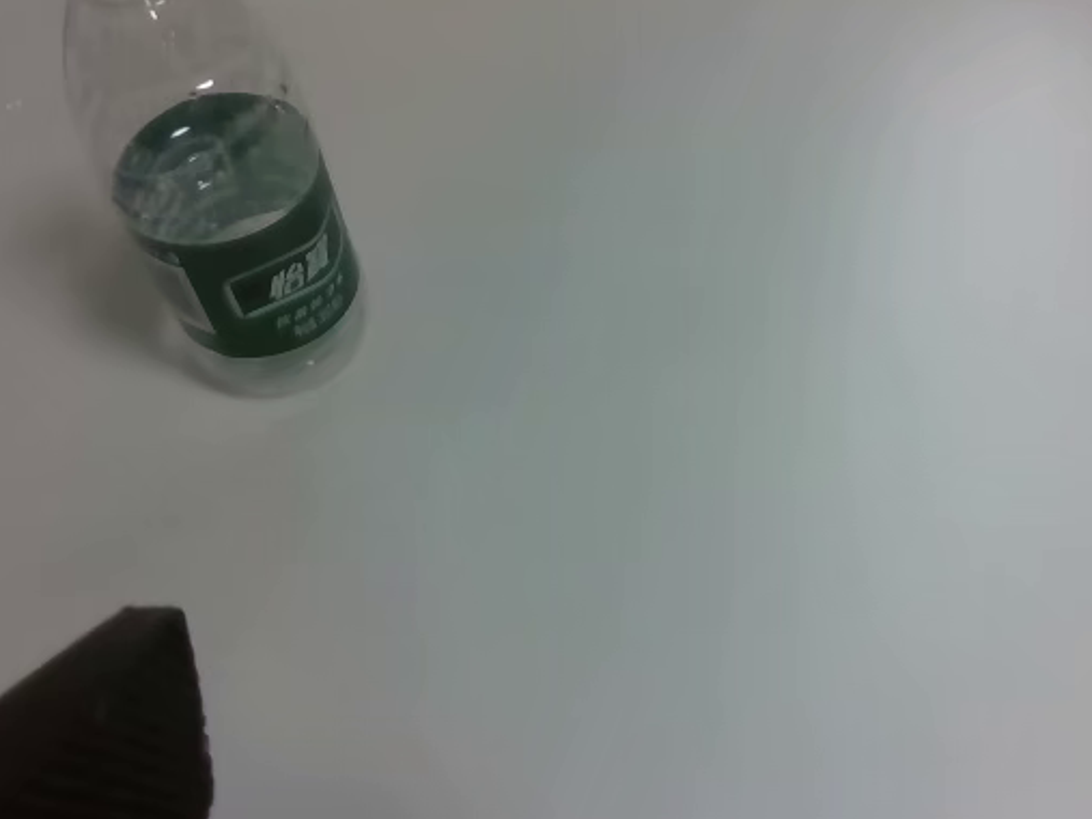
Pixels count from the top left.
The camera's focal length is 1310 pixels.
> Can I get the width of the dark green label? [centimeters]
around 4.7 cm
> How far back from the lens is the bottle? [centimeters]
around 30.5 cm
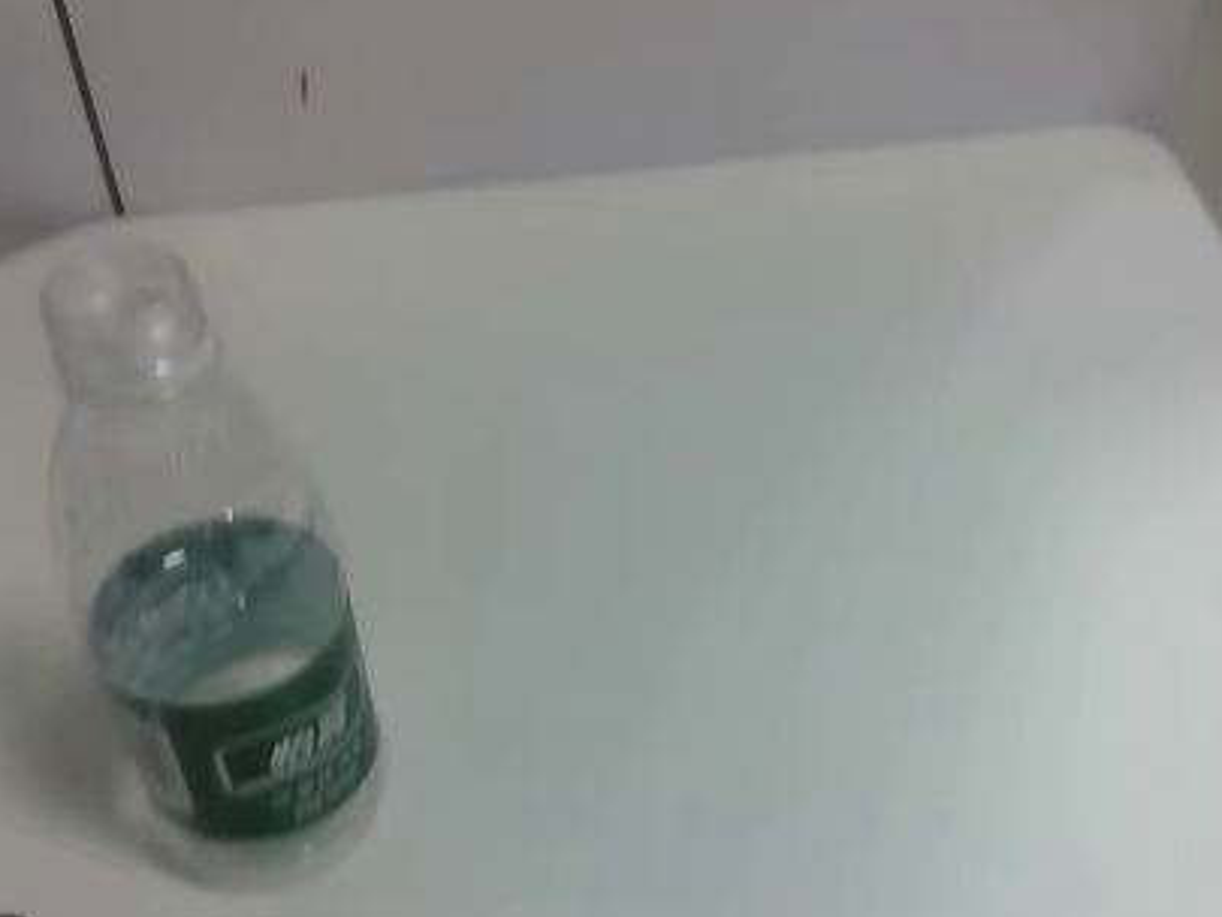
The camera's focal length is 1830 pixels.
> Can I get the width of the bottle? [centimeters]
around 5.0 cm
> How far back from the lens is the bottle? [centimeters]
around 34.8 cm
